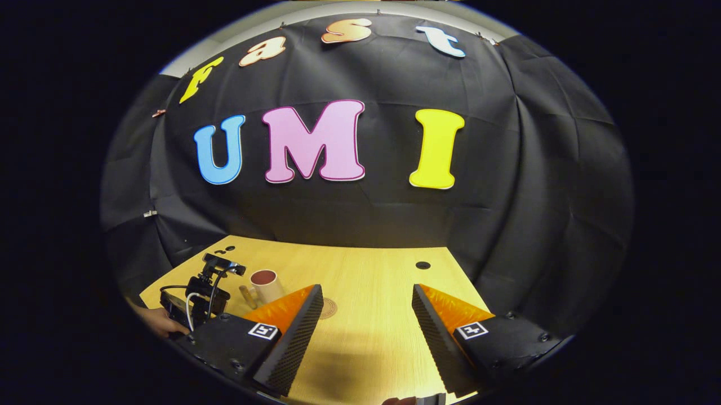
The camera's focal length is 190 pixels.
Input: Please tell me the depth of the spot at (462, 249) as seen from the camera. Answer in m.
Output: 0.685 m
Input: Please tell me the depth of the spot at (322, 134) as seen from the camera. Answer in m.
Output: 0.538 m
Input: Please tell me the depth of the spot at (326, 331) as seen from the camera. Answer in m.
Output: 0.308 m
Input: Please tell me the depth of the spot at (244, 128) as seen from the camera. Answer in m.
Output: 0.517 m
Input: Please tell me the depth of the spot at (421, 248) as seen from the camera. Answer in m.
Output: 0.691 m
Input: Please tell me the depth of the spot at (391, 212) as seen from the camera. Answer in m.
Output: 0.645 m
